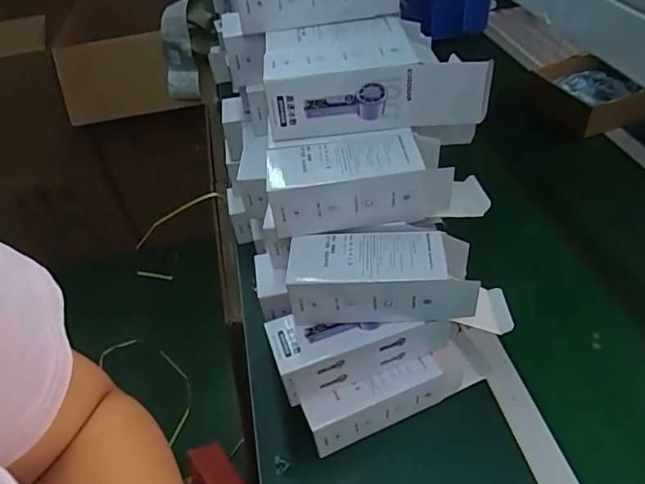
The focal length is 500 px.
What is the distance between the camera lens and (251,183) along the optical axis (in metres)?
0.66

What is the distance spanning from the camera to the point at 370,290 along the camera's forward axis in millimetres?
506

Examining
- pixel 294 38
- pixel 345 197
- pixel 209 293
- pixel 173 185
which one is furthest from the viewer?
pixel 173 185

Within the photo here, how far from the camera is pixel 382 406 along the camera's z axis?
0.56 meters

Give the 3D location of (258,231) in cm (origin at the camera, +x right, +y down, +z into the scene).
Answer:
(-9.7, -1.6, 76.0)

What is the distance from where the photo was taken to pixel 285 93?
525mm

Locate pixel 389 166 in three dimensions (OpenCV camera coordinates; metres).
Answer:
(0.068, -0.078, 0.514)

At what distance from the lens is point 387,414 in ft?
1.91

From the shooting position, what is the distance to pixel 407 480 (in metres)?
0.58

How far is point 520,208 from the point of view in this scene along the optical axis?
96.1 centimetres

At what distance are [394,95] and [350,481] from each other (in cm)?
44.0

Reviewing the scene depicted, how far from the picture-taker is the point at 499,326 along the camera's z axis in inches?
21.39

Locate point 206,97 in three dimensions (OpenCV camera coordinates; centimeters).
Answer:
(-32.0, -39.9, 138.3)

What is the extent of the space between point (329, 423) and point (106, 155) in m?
1.27

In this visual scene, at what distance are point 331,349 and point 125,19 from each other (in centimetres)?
123.7

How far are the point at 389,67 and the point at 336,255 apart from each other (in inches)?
7.98

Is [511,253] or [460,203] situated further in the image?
[511,253]

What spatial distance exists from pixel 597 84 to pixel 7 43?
1603 mm

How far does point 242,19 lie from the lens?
2.052ft

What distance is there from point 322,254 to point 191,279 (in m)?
0.64

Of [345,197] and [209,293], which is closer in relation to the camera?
[345,197]

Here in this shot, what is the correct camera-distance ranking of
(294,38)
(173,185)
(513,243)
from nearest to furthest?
(294,38), (513,243), (173,185)

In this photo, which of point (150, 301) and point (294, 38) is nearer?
point (294, 38)
